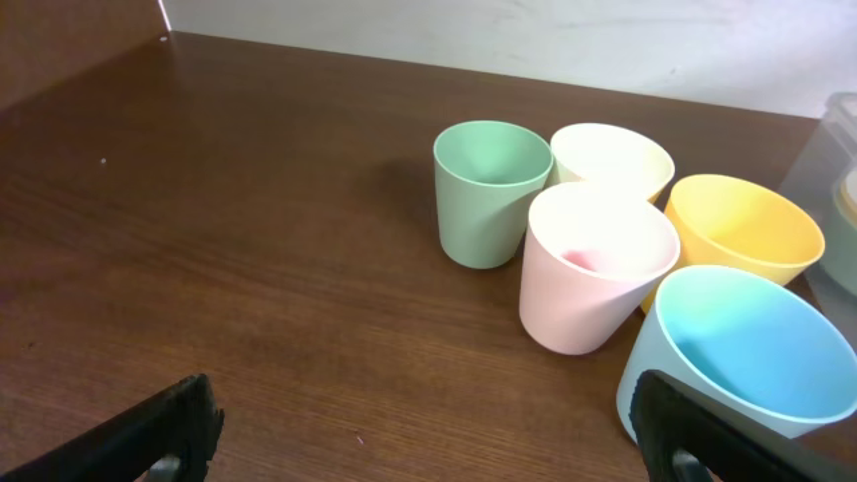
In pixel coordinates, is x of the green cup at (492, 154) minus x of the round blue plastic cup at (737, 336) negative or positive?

negative

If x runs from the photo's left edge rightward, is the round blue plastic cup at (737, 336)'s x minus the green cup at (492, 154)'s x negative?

no

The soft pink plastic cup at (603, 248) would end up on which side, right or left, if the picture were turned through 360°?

right

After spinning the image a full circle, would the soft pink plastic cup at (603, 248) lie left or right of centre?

right

